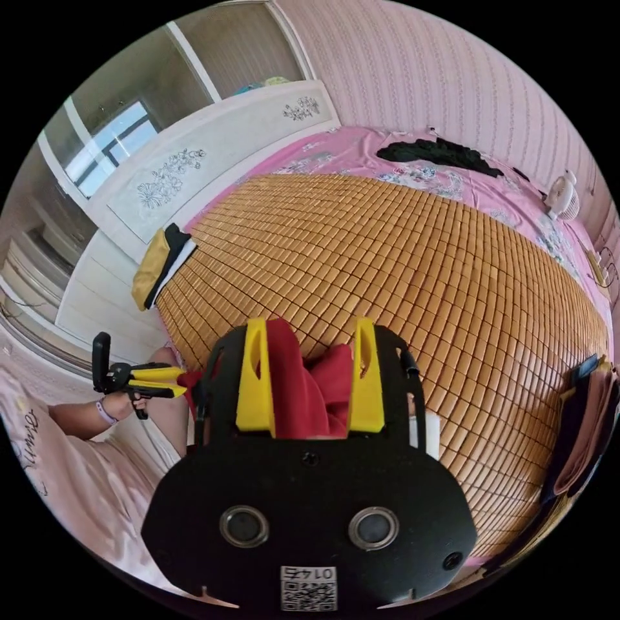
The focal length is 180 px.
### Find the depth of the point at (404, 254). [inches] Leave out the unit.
14.2

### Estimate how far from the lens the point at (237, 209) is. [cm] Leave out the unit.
66.2

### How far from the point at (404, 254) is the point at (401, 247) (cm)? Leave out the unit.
2.4

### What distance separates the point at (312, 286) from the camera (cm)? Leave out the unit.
38.3

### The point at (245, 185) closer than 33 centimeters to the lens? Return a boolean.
false

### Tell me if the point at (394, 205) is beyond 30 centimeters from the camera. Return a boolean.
true

